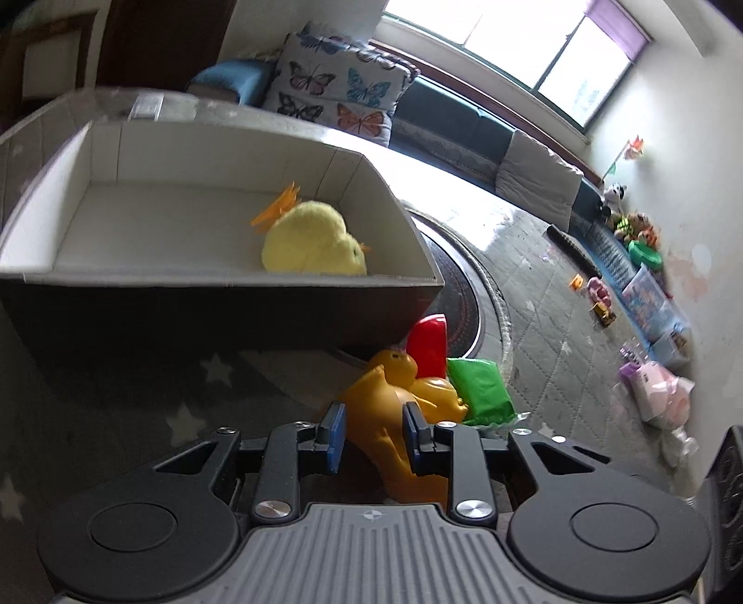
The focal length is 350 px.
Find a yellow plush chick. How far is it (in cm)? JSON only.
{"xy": [311, 245], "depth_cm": 23.4}
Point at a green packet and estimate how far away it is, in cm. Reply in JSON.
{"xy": [480, 388], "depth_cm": 24.4}
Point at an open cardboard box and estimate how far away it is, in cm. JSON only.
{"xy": [223, 283], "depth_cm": 15.2}
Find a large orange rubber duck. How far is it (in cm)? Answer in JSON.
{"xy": [379, 418], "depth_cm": 16.9}
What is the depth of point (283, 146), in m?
0.286
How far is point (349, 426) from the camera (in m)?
0.173
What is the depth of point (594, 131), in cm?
225.4
